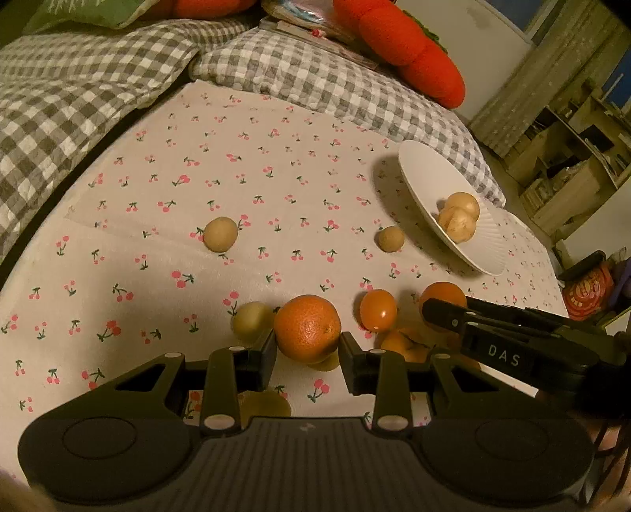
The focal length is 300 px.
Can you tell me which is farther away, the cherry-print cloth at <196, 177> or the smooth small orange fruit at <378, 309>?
The cherry-print cloth.
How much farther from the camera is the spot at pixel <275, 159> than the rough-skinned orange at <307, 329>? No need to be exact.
7 in.
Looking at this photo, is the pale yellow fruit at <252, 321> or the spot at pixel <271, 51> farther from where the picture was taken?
The spot at pixel <271, 51>.
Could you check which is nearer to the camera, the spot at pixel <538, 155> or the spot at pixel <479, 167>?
The spot at pixel <479, 167>.
